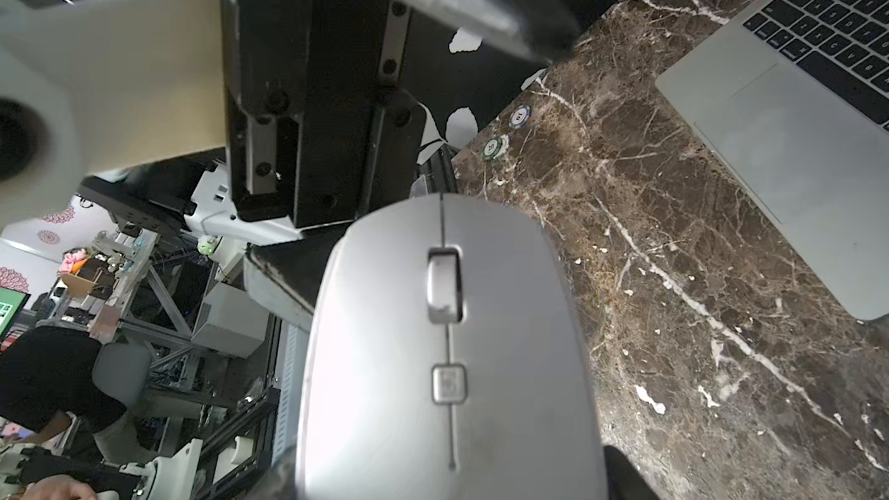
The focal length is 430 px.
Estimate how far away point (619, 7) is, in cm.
59.5
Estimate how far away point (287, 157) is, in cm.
13.8
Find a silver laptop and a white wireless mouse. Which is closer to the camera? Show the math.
Silver laptop: pixel (872, 93), depth ≈ 33.4 cm
White wireless mouse: pixel (450, 460), depth ≈ 8.1 cm
Compare the depths: 8.1 < 33.4
Closer: white wireless mouse
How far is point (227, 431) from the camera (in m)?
0.86
